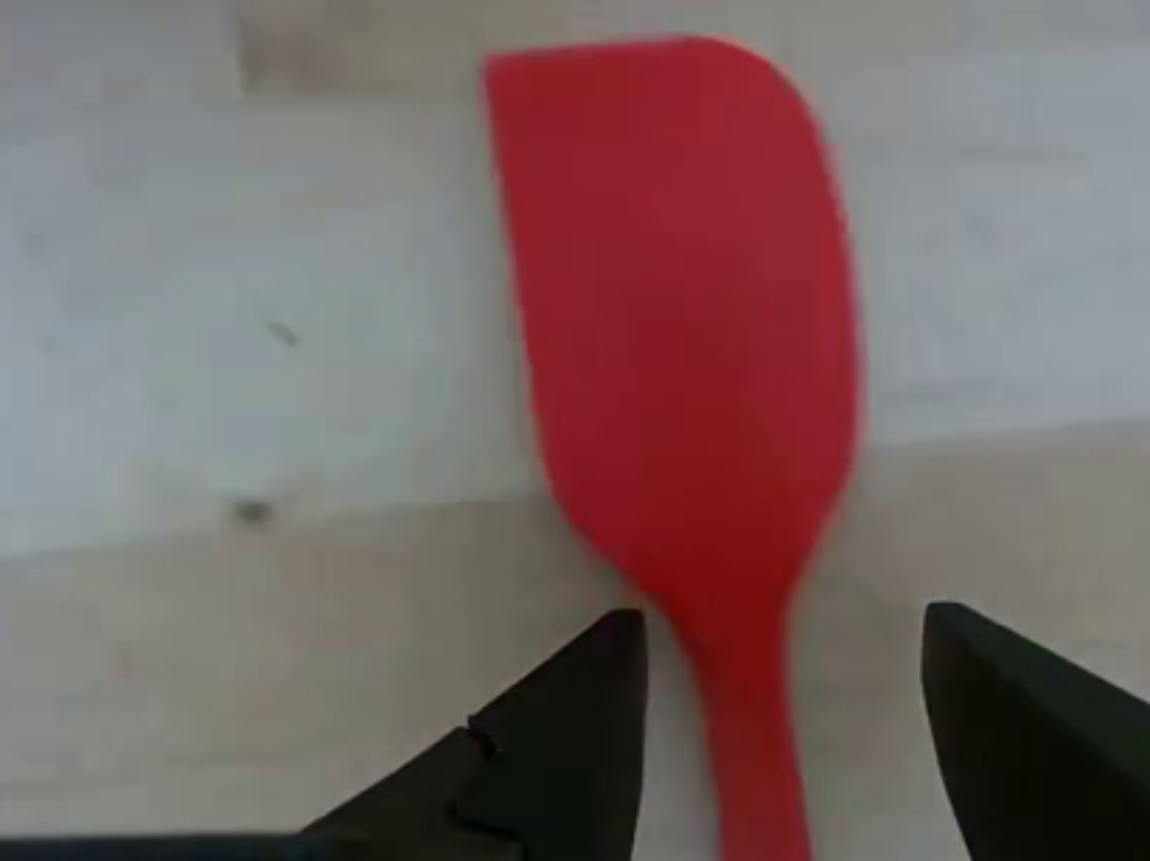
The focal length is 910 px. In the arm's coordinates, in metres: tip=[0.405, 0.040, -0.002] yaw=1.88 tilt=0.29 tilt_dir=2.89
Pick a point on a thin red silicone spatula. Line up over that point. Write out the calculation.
Thin red silicone spatula: pixel (663, 169)
Going straight down, the gripper lands at: (776, 635)
Gap right in the picture ≈ -0.014 m
Gap up in the picture ≈ 0.055 m
Picture right, in the arm's axes = (cos(yaw), sin(yaw)) = (cos(1.88), sin(1.88)) = (-0.304, 0.953)
Picture up, in the arm's axes = (-sin(yaw), cos(yaw)) = (-0.953, -0.304)
Move = gap right · picture right + gap up · picture up = -0.014 · (-0.304, 0.953) + 0.055 · (-0.953, -0.304) = (-0.048, -0.030) m
Goal = tip + move = (0.405, 0.040) + (-0.048, -0.030) = (0.357, 0.010) m
Distance to move = √((-0.048)² + (-0.030)²) = 0.057 m
Already lined up (within 0.02 m)? 0.057 ≥ 0.02, so no
